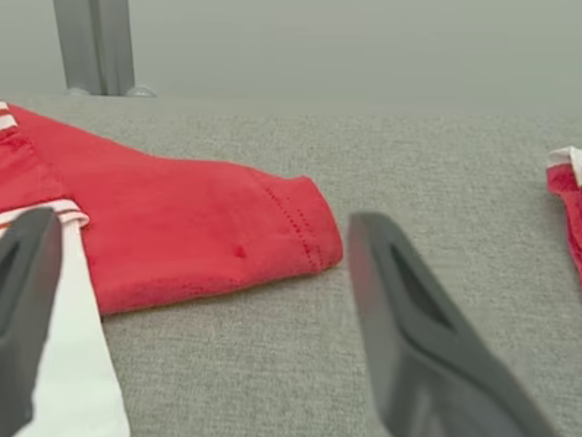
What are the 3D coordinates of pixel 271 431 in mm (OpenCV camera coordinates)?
(-6, 67, 234)

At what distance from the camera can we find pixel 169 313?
0.271 metres

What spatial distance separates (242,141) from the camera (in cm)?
39.1

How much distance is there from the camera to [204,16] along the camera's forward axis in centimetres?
71.0

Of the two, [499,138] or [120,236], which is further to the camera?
[499,138]

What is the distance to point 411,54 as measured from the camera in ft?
2.423

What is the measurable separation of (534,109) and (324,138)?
44.3 centimetres

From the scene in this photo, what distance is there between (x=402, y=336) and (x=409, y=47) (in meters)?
0.680

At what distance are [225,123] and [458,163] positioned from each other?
0.419 feet

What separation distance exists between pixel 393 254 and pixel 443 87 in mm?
688

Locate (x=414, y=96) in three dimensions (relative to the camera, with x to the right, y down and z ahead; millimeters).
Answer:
(125, -127, 763)

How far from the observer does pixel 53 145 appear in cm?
33.9

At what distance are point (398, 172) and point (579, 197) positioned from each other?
82 mm

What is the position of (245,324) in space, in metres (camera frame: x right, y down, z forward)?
(-0.017, 0.039, 0.269)

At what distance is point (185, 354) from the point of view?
25.6 cm

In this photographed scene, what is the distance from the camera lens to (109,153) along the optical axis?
0.338 meters

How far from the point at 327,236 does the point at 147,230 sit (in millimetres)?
73

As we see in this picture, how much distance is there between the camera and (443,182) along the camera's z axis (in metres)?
0.364

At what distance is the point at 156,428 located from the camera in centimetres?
23.0
